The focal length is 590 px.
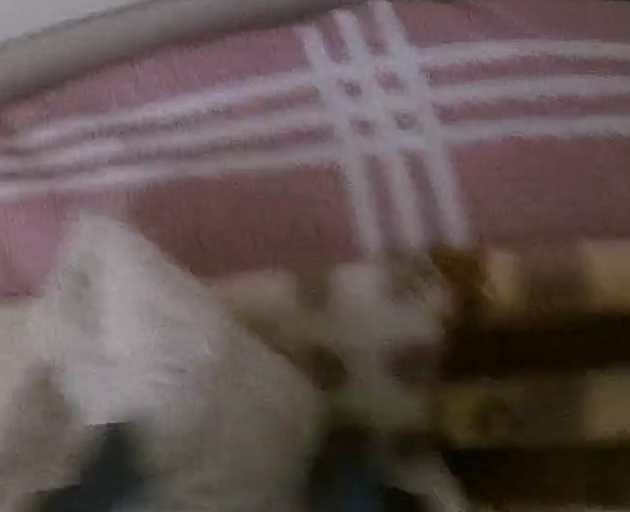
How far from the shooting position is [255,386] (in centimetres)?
10.1

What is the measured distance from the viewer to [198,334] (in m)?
0.102

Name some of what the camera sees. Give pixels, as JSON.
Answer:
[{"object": "pink plaid quilt", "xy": [235, 136]}]

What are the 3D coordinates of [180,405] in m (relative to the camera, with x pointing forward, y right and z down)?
(0.098, -0.023, 0.026)

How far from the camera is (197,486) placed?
0.094 metres

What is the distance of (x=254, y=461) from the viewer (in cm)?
9.9

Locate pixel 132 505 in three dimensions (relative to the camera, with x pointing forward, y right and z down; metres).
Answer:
(0.089, -0.030, 0.042)

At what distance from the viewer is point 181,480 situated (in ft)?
0.306

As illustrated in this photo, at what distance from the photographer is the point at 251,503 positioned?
97mm

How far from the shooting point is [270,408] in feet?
0.334

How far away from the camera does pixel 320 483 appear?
0.101m

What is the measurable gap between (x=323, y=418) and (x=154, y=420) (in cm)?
3.1
